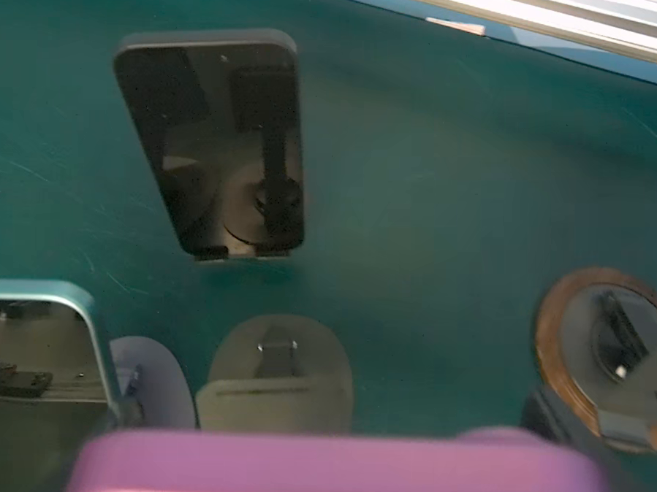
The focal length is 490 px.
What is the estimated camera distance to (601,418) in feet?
0.857

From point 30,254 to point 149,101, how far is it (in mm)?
179

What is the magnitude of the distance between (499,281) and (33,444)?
0.254 meters

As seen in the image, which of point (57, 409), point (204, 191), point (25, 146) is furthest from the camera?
point (25, 146)

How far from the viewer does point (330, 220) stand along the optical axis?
330 millimetres

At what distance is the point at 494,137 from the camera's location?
352 mm

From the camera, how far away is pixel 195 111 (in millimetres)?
199

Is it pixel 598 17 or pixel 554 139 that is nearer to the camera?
pixel 598 17

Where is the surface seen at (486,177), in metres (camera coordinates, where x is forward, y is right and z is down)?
(0.343, 0.110, -0.048)

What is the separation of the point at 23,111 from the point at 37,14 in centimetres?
8.8

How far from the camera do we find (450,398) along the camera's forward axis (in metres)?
0.302

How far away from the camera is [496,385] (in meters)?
0.305

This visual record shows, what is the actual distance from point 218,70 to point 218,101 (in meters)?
0.015

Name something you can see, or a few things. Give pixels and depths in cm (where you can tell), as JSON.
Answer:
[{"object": "empty stand", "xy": [275, 381]}, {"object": "copper-ringed stand", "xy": [603, 336], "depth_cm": 30.0}]

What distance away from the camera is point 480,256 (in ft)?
1.070

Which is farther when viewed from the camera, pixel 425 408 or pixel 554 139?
pixel 554 139

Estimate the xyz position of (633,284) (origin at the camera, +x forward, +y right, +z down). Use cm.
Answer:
(31.8, 18.8, 1.9)

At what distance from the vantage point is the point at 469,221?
1.093ft
